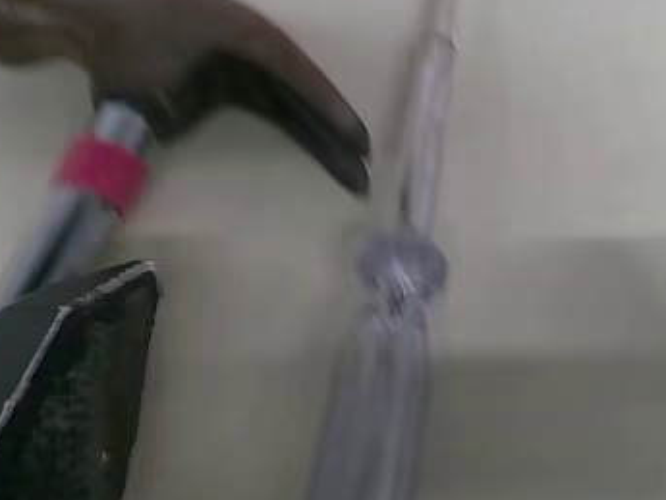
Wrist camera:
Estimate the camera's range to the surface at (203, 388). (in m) around 0.099m
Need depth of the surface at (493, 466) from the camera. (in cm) around 9.5cm
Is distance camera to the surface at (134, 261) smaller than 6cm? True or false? false
